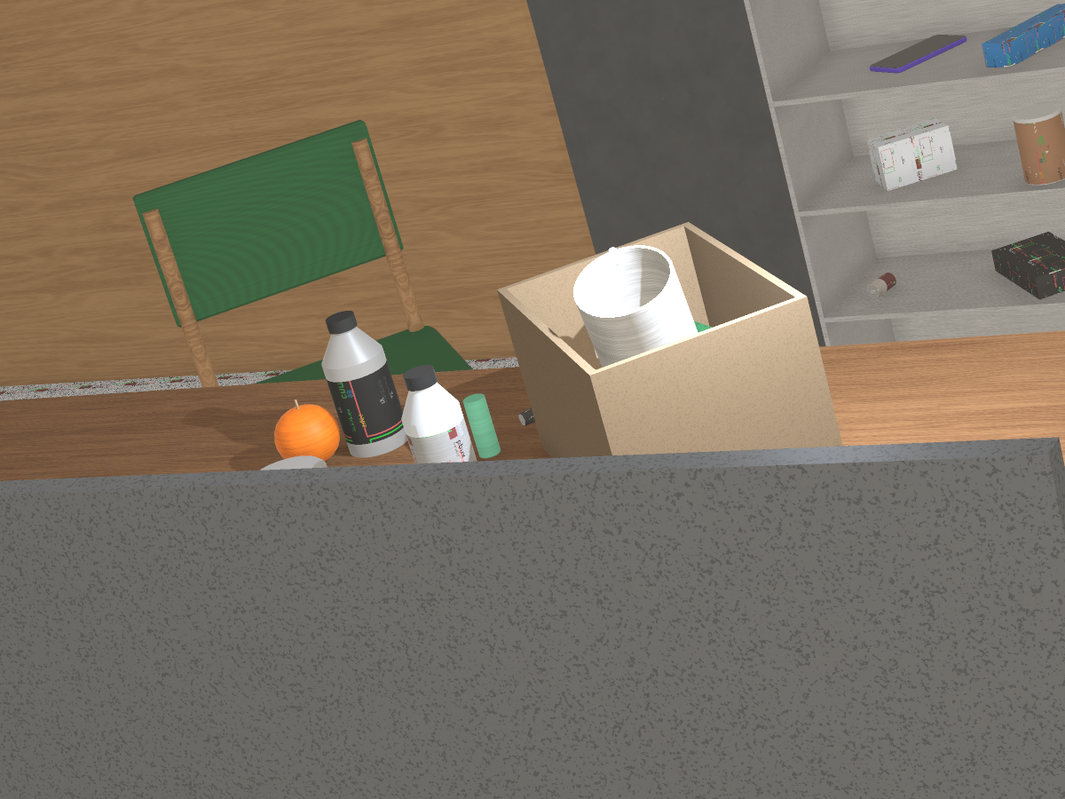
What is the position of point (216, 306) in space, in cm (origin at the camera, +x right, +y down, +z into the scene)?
(-55.1, -16.2, 395.3)

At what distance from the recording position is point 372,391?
230.5 cm

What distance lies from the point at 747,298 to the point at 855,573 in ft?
2.872

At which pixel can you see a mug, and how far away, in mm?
(628, 291), 2035 mm

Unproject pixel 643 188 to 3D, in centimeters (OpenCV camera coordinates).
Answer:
(22.4, -42.3, 455.8)

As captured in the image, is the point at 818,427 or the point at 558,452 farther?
the point at 558,452

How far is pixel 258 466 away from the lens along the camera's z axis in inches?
94.08

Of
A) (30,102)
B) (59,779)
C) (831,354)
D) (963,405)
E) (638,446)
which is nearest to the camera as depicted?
(59,779)

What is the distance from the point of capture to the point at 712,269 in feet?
7.054

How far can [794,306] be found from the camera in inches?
75.78

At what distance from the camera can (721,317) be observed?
2.179m

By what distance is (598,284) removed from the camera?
2.016 metres

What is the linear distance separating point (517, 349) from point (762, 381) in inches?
12.47

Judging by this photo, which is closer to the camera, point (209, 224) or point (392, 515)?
point (392, 515)

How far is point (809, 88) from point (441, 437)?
1.719 m

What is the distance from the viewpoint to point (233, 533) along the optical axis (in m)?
1.411

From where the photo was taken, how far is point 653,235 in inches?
86.25

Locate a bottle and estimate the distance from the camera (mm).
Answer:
(362, 389), 2301 mm

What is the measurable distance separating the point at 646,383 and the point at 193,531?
0.580m
